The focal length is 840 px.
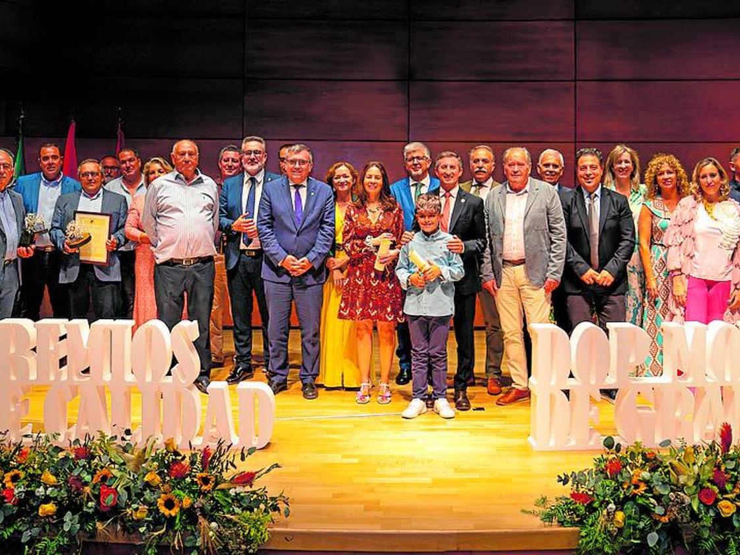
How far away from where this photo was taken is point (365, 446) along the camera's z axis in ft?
13.7

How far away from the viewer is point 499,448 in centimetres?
414

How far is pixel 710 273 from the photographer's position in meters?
4.95

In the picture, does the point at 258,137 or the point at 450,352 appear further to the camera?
the point at 450,352

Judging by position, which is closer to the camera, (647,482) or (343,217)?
(647,482)

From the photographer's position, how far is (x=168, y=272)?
5272mm

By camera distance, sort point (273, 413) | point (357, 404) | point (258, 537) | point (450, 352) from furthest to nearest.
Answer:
point (450, 352) > point (357, 404) > point (273, 413) > point (258, 537)

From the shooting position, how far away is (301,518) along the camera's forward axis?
10.4 feet

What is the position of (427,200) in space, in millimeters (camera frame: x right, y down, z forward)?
(322, -434, 4739)

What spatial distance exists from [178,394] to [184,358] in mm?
188

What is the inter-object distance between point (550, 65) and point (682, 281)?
3.61 meters

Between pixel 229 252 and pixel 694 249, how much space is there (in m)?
2.94

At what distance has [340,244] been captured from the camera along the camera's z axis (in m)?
5.38

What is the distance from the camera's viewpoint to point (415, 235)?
4.84 meters

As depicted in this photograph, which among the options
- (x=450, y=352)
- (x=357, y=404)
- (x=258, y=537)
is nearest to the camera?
(x=258, y=537)

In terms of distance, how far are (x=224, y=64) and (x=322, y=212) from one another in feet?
11.4

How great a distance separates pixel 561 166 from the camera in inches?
207

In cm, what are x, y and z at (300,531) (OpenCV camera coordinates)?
(-25, 91, 303)

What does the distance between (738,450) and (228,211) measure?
3569 mm

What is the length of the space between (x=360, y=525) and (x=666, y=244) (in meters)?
2.97

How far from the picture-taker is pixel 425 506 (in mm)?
3309

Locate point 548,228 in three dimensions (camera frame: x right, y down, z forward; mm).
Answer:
(1055, -288, 4985)

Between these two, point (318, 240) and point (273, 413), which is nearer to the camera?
point (273, 413)
